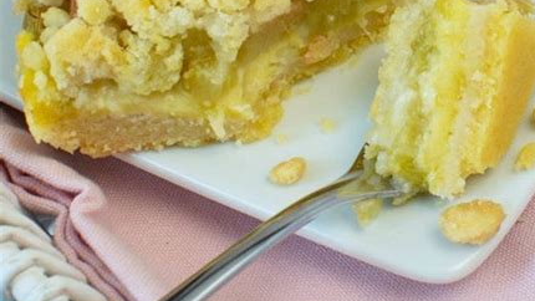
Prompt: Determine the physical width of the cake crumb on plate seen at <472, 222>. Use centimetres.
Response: ~0.9 centimetres.

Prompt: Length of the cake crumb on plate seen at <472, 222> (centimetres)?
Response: ~1.4 centimetres.

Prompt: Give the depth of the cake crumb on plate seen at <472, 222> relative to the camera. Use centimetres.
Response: ~35.0 centimetres.

